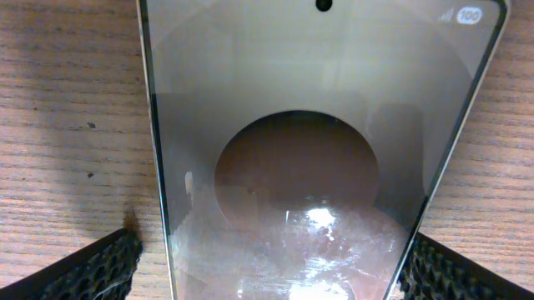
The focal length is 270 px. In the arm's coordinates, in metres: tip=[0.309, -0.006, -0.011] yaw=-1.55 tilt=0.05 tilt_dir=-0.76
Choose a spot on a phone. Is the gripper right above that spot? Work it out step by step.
Phone: at (312, 92)
Spot straight below the gripper: (266, 246)
Gap right in the image: about 0.012 m
Gap up in the image: about 0.055 m
Image right, in the arm's axes = (cos(yaw), sin(yaw)) = (cos(-1.55), sin(-1.55)) = (0.021, -1.000)
Image up, in the arm's axes = (-sin(yaw), cos(yaw)) = (1.000, 0.021)
Move = gap right * image right + gap up * image up = 0.012 * (0.021, -1.000) + 0.055 * (1.000, 0.021) = (0.055, -0.011) m
New position = tip + move = (0.309, -0.006) + (0.055, -0.011) = (0.364, -0.017) m
Length of the move = sqrt(0.055^2 + (-0.011)^2) = 0.056 m
Lined up (within 0.02 m)? 0.056 >= 0.02, so no
